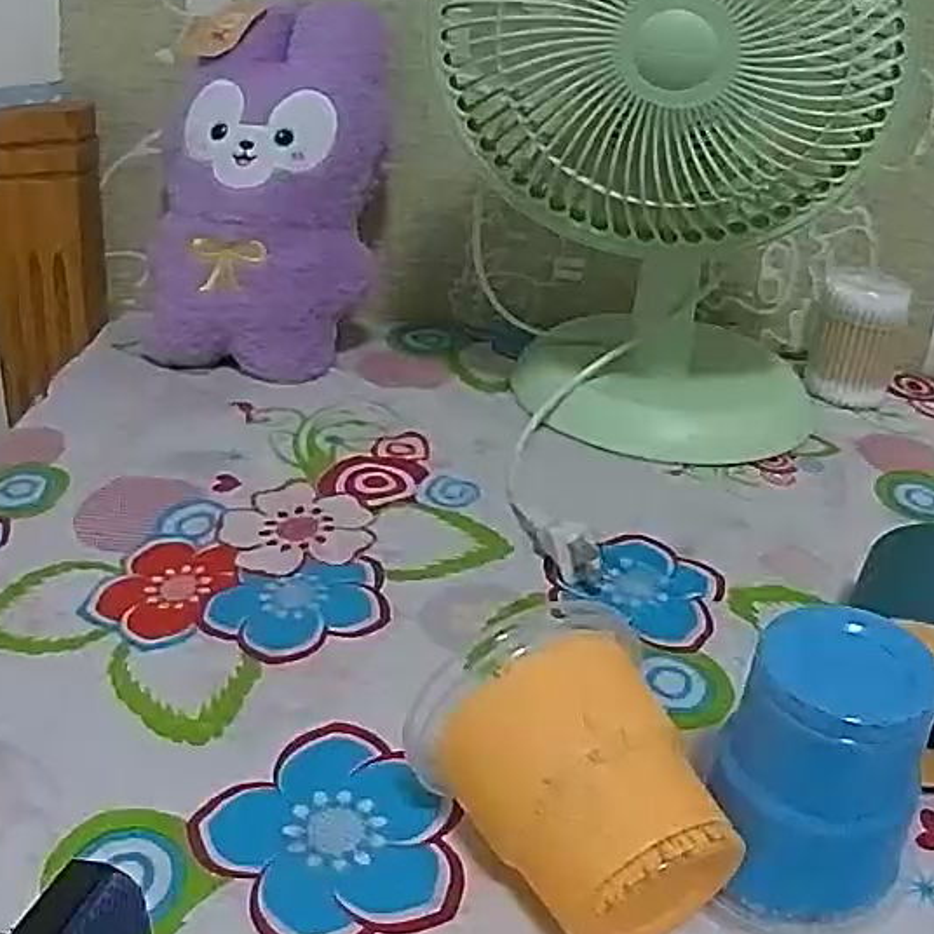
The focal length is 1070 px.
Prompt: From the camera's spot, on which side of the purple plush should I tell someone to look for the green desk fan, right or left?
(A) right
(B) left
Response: A

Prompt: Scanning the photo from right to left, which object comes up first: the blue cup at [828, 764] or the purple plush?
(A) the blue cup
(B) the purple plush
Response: A

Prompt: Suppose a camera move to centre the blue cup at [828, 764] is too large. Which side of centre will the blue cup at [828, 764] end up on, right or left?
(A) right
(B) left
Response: B

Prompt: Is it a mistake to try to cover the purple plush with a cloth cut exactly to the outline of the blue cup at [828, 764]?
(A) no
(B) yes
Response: B

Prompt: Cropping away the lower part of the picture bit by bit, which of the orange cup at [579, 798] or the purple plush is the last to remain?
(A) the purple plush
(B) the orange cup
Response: A

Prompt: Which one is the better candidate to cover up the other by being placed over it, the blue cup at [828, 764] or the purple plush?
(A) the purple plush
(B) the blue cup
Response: A

